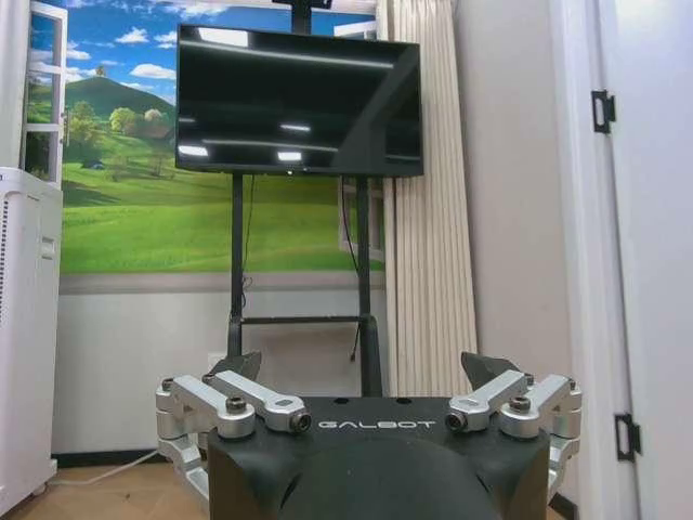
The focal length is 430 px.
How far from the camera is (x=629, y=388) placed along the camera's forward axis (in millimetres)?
1150

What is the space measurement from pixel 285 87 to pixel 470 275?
108.5cm

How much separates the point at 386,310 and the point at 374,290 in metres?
0.102

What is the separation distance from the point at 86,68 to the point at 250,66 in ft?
2.564

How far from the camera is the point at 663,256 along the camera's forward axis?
1.107 m

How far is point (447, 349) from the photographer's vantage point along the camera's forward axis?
179.0 cm

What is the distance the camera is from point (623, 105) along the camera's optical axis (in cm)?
122.2

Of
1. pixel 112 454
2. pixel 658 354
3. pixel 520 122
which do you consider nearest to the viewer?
pixel 658 354

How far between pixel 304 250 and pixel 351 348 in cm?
47.5

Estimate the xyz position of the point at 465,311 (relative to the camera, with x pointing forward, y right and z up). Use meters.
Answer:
(1.811, 0.523, -0.205)

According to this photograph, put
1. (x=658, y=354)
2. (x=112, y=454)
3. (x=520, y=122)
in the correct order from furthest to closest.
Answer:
(x=112, y=454) > (x=520, y=122) > (x=658, y=354)

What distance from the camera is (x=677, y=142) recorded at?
3.559 ft

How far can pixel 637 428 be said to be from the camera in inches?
44.00

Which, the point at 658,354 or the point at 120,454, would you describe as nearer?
the point at 658,354

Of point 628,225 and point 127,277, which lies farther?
point 127,277

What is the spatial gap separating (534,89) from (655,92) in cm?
36.8

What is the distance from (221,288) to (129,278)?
0.381m

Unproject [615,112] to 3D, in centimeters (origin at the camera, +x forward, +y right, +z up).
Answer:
(124.0, 80.2, 44.4)

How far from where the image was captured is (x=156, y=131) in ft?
6.051

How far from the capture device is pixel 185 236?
182.1cm

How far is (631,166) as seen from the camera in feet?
3.896

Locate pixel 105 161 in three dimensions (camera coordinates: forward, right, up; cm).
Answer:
(180.6, -101.0, 43.3)
